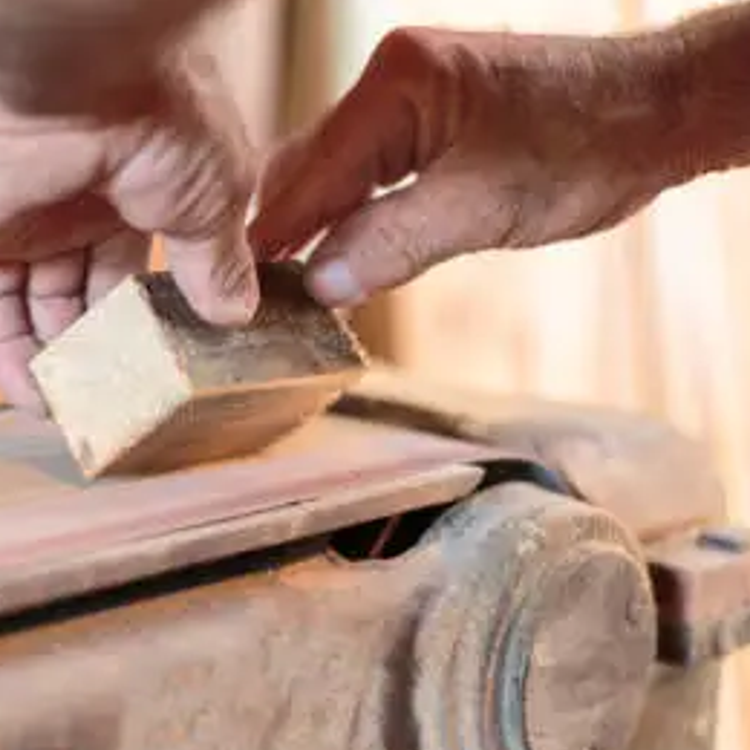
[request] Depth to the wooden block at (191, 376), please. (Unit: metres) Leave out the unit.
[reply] 0.922
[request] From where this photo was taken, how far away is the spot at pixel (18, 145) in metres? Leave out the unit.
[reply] 0.878
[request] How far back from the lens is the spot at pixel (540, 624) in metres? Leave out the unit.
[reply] 0.953
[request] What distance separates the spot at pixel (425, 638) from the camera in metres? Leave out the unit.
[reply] 0.947
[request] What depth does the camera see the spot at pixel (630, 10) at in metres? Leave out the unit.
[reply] 1.372
